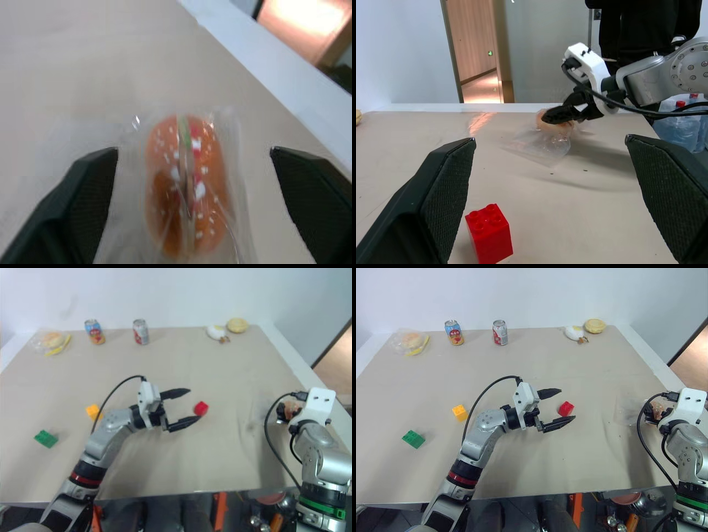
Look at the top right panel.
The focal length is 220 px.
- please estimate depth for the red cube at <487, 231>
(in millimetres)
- Roughly 175 mm.
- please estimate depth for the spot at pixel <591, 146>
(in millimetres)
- Roughly 370 mm.
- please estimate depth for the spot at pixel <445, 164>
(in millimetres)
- Roughly 71 mm.
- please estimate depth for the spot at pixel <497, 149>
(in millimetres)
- Roughly 384 mm.
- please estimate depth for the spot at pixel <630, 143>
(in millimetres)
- Roughly 98 mm.
